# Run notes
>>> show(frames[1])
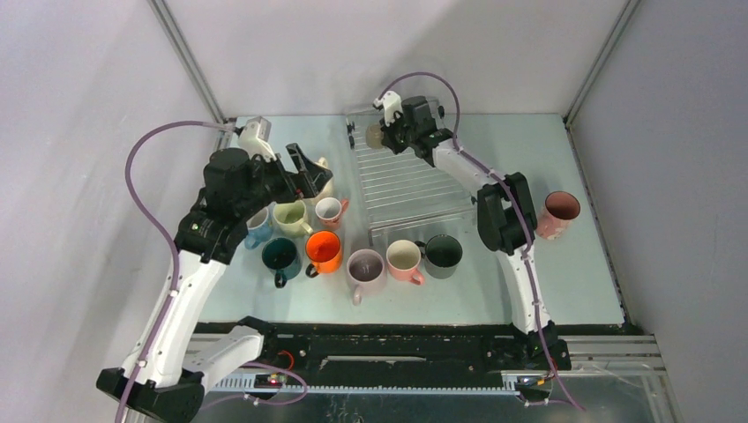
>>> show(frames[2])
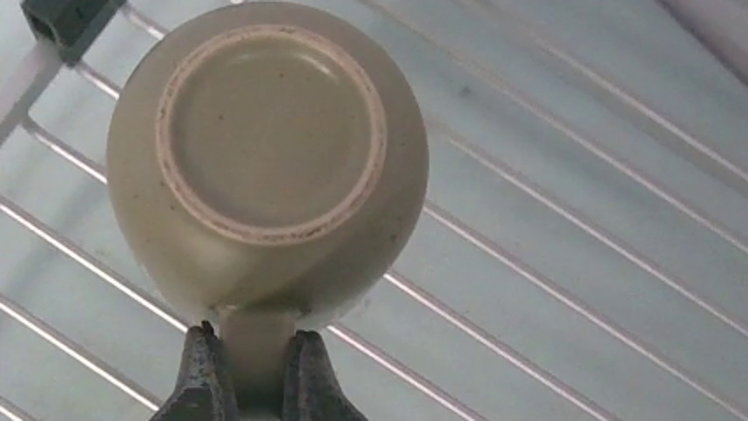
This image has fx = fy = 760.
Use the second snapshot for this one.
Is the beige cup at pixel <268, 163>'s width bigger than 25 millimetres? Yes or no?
Yes
